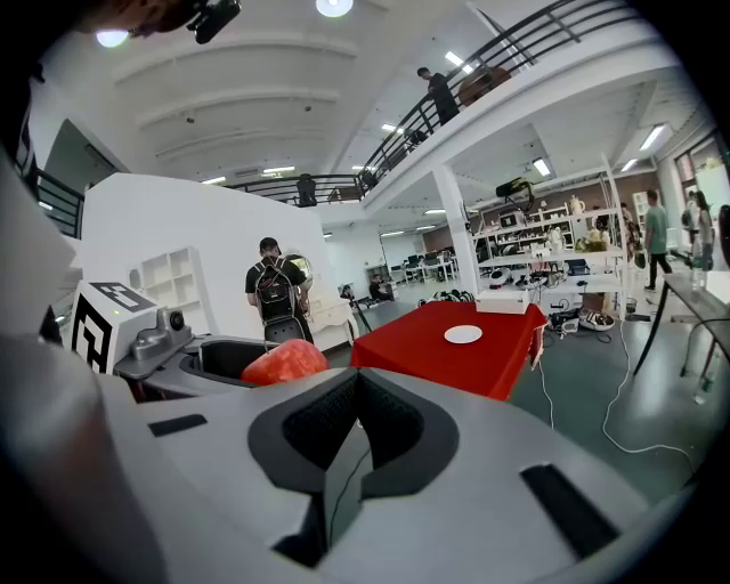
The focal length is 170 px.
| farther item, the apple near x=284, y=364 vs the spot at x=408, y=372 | spot at x=408, y=372 |
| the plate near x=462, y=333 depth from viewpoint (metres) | 0.66 |
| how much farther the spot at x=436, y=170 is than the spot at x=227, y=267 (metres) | 0.47 |
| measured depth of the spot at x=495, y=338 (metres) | 0.55 |
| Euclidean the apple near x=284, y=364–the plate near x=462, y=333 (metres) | 0.73 |
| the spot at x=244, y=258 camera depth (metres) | 1.95 |
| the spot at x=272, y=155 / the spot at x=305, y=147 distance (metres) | 1.22 |
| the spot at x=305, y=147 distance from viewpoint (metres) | 4.91 |
